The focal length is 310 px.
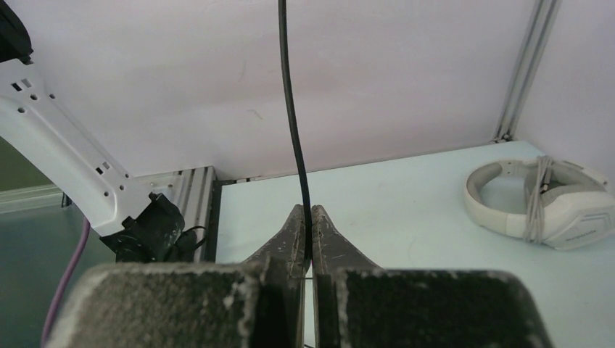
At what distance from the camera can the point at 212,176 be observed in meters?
0.71

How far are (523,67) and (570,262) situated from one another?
0.45 metres

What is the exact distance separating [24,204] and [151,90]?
0.38m

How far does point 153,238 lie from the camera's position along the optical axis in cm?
37.7

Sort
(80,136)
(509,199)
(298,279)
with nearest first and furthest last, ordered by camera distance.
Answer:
(298,279) < (80,136) < (509,199)

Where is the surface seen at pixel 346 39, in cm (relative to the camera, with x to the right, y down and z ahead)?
(7.1, -26.4, 60.9)

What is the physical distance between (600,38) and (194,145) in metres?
0.80

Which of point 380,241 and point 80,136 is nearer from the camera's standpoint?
point 80,136

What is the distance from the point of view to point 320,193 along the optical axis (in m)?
0.62

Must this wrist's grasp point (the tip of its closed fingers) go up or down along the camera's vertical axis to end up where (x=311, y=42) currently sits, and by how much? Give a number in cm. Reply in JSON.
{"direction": "up", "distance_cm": 27.4}

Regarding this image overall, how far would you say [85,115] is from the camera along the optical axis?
2.028 feet

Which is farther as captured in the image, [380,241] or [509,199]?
[509,199]

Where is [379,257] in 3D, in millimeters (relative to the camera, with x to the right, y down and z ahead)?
(109, 129, 488)

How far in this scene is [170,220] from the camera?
40.6 cm

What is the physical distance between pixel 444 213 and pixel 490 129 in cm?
37.1

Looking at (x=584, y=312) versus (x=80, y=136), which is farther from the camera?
(x=584, y=312)

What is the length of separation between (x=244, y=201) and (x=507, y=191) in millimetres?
503

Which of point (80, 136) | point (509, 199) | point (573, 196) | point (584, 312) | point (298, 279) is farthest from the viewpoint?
point (509, 199)

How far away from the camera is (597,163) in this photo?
57.8 cm

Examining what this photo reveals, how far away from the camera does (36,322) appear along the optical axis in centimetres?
44.1

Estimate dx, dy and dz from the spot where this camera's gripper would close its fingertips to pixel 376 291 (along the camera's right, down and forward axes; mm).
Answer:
(8, -6, -117)

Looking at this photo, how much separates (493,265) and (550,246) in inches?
3.64

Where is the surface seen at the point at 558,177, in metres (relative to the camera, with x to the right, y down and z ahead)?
(0.389, 0.005, 0.483)

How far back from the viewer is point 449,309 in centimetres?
3.1

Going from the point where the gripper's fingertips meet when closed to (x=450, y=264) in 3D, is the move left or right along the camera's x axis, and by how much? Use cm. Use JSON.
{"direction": "right", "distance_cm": 21.2}

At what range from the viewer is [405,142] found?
0.77 m

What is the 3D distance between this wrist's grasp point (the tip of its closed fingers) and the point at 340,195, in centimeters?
46.8
